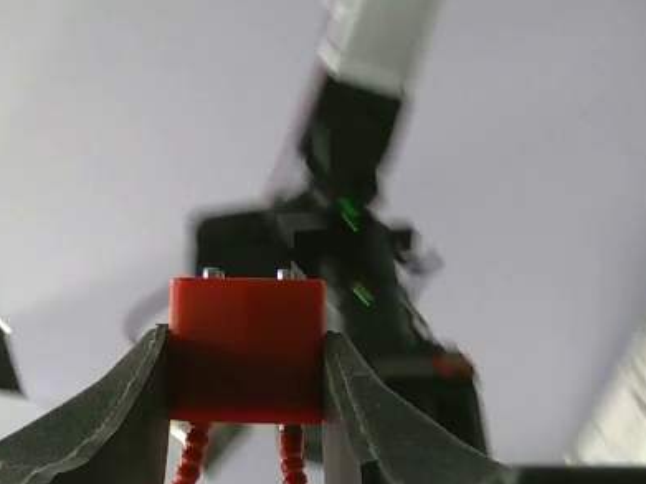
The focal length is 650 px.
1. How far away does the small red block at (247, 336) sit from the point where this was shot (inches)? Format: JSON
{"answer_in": 5.3}
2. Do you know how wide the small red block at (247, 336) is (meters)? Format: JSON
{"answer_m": 0.031}
